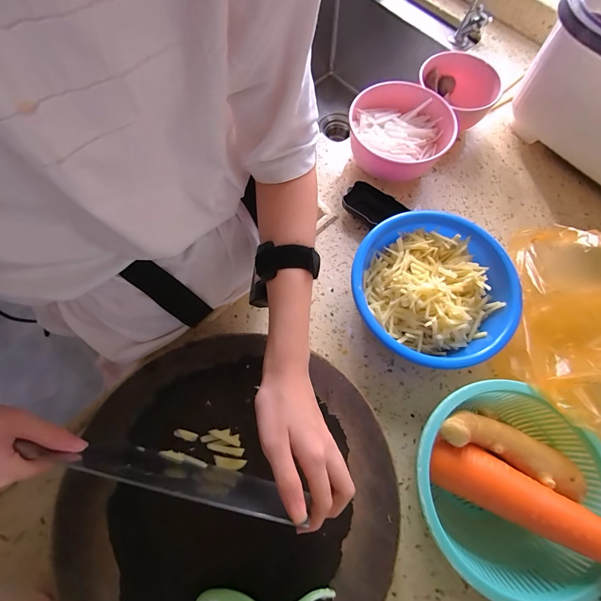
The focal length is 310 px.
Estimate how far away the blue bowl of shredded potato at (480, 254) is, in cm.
40.1
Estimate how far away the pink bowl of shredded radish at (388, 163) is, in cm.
48.5
